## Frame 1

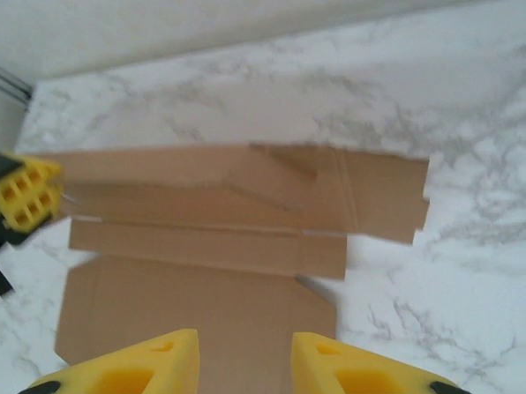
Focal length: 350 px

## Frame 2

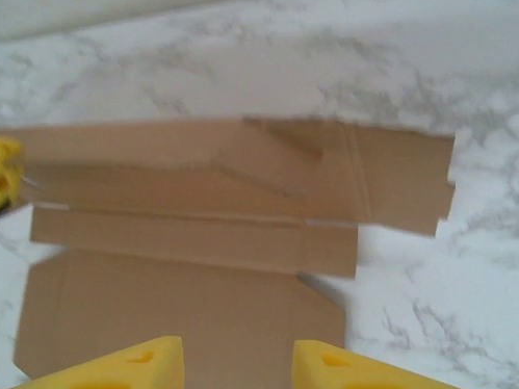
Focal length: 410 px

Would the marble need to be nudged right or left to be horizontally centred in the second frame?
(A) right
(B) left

(B) left

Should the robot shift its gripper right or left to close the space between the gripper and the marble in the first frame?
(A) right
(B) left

(A) right

